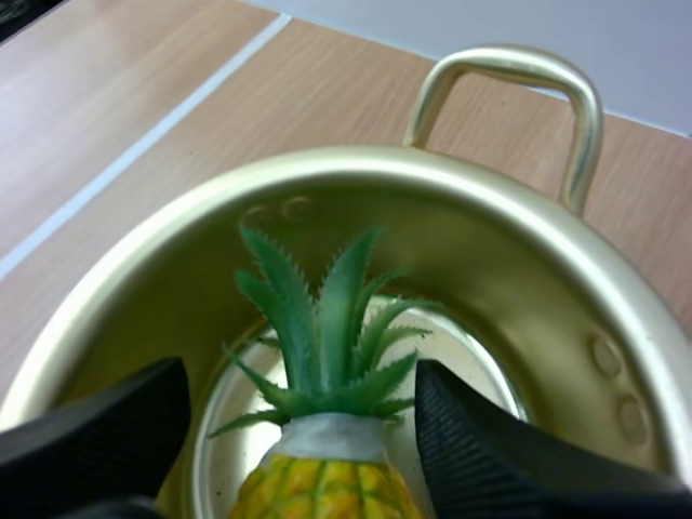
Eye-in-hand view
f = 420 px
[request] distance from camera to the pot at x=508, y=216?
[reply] It's 10.9 centimetres away.
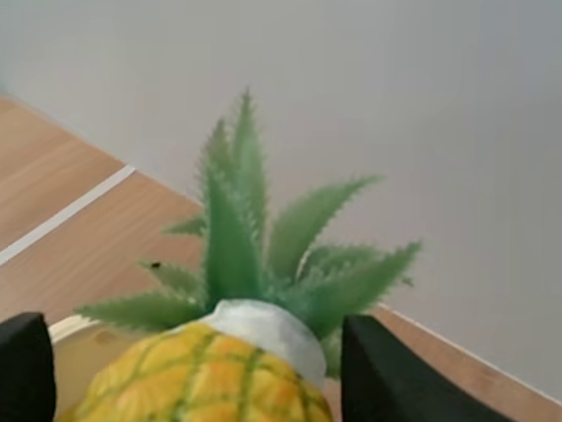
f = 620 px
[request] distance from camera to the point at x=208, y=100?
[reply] It's 44.2 centimetres away.
